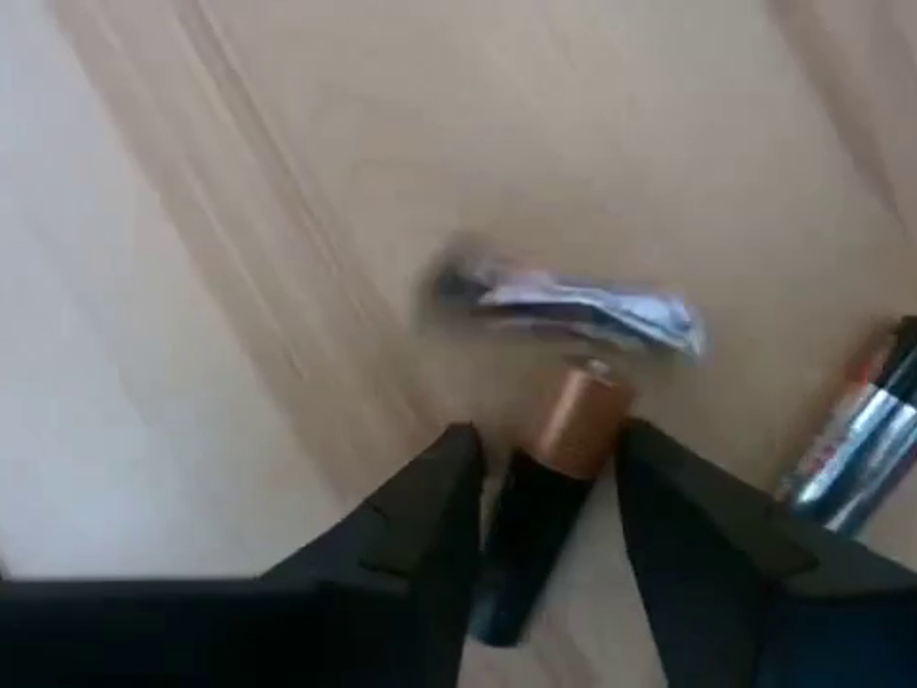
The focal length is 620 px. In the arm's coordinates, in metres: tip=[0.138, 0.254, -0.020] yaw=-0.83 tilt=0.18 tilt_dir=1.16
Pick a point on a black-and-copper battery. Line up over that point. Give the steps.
Black-and-copper battery: pixel (539, 501)
Spot straight below the gripper: (557, 447)
Gap right in the image ≈ -0.003 m
Gap up in the image ≈ -0.003 m
Image right, in the arm's axes = (cos(yaw), sin(yaw)) = (cos(-0.83), sin(-0.83)) = (0.675, -0.738)
Image up, in the arm's axes = (-sin(yaw), cos(yaw)) = (0.738, 0.675)
Move = gap right * image right + gap up * image up = -0.003 * (0.675, -0.738) + (-0.003) * (0.738, 0.675) = (-0.004, 0.000) m
Goal = tip + move = (0.138, 0.254) + (-0.004, 0.000) = (0.134, 0.254) m
Distance to move = sqrt((-0.004)^2 + 0.000^2) = 0.004 m
Lined up before the move (within 0.02 m)? 0.004 < 0.02, so yes
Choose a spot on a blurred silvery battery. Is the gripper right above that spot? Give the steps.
Blurred silvery battery: pixel (562, 314)
Spot straight below the gripper: (557, 447)
Gap right in the image ≈ 0.001 m
Gap up in the image ≈ 0.025 m
Image right, in the arm's axes = (cos(yaw), sin(yaw)) = (cos(-0.83), sin(-0.83)) = (0.675, -0.738)
Image up, in the arm's axes = (-sin(yaw), cos(yaw)) = (0.738, 0.675)
Move = gap right * image right + gap up * image up = 0.001 * (0.675, -0.738) + 0.025 * (0.738, 0.675) = (0.019, 0.016) m
Goal = tip + move = (0.138, 0.254) + (0.019, 0.016) = (0.157, 0.270) m
Distance to move = sqrt(0.019^2 + 0.016^2) = 0.025 m
Lined up (within 0.02 m)? 0.025 >= 0.02, so no
